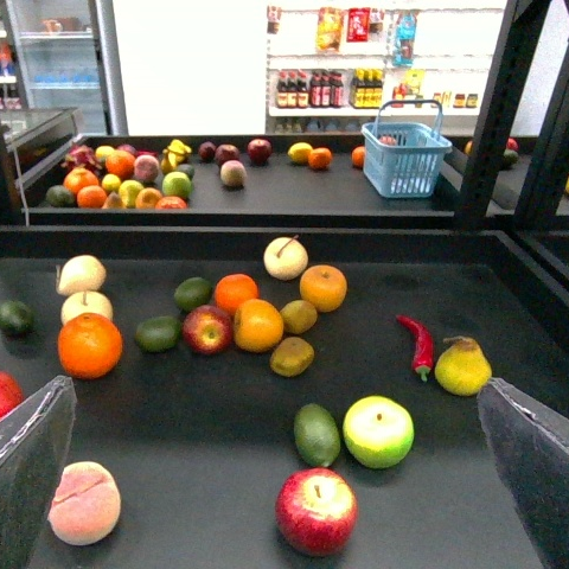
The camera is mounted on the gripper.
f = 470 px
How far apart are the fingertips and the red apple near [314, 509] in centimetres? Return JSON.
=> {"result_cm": 41.9}
